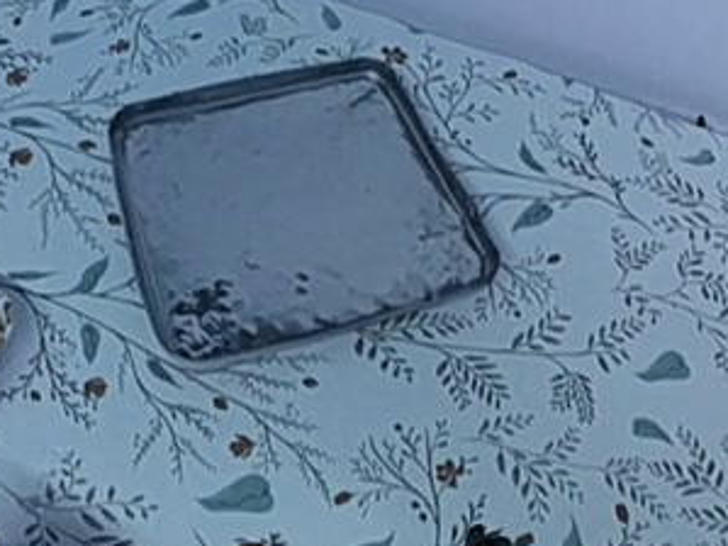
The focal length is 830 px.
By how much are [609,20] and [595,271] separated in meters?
0.184

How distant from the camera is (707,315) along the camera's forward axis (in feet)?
1.452

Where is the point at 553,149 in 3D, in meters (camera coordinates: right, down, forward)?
(0.119, -0.075, 0.506)

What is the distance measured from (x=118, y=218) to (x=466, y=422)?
218 millimetres

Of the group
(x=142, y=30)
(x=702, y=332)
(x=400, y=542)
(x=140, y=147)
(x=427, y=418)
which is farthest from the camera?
(x=142, y=30)

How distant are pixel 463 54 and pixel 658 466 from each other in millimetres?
306

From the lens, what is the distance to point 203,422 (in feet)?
1.264

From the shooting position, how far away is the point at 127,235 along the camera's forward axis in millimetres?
438

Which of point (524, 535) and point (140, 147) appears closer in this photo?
point (524, 535)

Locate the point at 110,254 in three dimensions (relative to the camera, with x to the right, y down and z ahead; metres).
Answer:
(-0.137, -0.008, 0.436)

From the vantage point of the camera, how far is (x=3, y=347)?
1.276ft

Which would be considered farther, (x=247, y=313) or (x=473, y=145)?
(x=473, y=145)

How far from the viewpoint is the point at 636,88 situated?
556 mm

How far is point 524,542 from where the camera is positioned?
1.195 ft

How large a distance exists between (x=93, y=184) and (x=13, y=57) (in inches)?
5.38

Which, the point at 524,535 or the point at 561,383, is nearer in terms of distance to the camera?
the point at 524,535

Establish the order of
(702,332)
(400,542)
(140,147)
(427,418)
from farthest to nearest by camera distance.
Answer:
1. (140,147)
2. (702,332)
3. (427,418)
4. (400,542)

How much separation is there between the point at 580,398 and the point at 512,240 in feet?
0.335

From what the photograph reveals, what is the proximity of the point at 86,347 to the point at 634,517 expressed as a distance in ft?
0.915

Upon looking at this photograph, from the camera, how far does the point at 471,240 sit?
460 millimetres

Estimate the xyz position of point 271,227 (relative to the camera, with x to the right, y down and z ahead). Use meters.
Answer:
(-0.050, -0.024, 0.450)

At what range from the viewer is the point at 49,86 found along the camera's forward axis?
50.4 centimetres

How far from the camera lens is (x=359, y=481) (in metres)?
0.376
